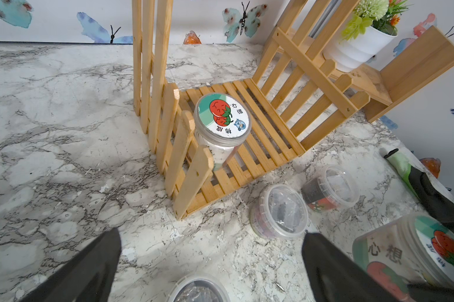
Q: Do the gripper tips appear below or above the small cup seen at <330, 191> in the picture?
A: The gripper tips appear below the small cup seen at <330, 191> in the picture.
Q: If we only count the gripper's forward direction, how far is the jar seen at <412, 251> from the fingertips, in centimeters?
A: Approx. 6.9 cm.
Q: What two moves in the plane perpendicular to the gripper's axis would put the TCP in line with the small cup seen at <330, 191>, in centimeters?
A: It's 19.0 cm right and 13.6 cm down in the gripper's frame.
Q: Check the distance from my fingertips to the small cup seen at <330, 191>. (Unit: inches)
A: Estimated at 11.5 in.
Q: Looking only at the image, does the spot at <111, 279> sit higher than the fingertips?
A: No.
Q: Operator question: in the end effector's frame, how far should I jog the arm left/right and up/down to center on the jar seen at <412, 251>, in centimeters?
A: The alignment correction needed for the jar seen at <412, 251> in the gripper's own frame is 21.4 cm right and 11.5 cm down.
